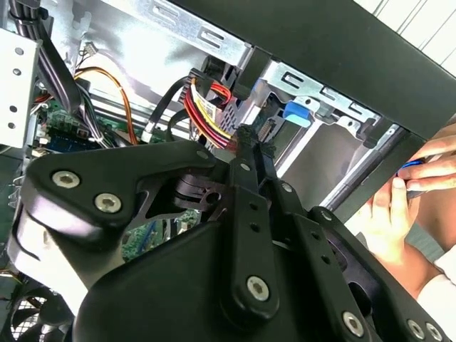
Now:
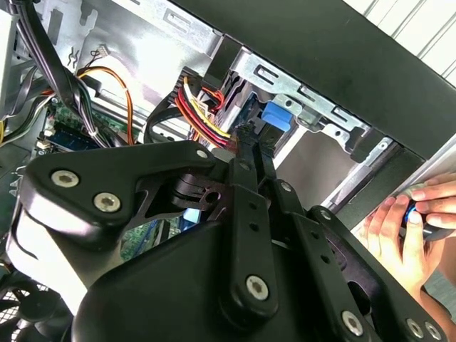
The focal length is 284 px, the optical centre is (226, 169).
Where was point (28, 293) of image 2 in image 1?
[44, 299]
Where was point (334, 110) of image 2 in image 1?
[351, 106]
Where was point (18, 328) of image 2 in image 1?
[42, 333]
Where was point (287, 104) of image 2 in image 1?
[306, 102]
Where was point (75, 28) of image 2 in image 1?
[68, 32]
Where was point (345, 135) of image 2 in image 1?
[357, 125]
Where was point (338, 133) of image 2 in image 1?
[350, 123]
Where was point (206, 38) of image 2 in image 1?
[238, 52]
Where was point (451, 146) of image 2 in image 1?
hidden
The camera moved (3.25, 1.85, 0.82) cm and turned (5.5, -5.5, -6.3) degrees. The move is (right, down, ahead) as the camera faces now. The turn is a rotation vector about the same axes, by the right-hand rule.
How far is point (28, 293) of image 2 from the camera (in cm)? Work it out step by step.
In image 1: (44, 299)
Lens distortion: small
Without the rotation = (44, 299) rotated by (-5.5, 5.5, 6.3) degrees = (59, 305)
Parallax in x = 59 − 28 = 31 px
Pixels from centre = 59 − 226 = -167 px
Depth = (focal length × move right − pixels from centre × move ahead) / parallax = (284 × 3.25 − (-167) × 0.82) / 31 = (923 − (-136.94)) / 31 = 1059.94 / 31 = 34.2 cm
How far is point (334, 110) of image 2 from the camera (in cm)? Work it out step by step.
In image 1: (351, 106)
Lens distortion: small
Without the rotation = (351, 106) rotated by (-5.5, 5.5, 6.3) degrees = (388, 148)
Parallax in x = 388 − 334 = 54 px
Pixels from centre = 388 − 226 = 162 px
Depth = (focal length × move right − pixels from centre × move ahead) / parallax = (284 × 3.25 − 162 × 0.82) / 54 = (923 − 132.84) / 54 = 790.16 / 54 = 14.6 cm
